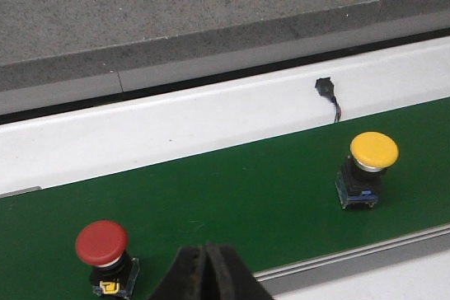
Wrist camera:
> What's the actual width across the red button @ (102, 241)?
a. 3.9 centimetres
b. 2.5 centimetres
a
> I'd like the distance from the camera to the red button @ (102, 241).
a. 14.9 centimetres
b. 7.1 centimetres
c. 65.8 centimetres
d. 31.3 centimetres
d
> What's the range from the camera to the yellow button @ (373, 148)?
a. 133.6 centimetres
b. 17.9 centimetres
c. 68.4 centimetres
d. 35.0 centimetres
d
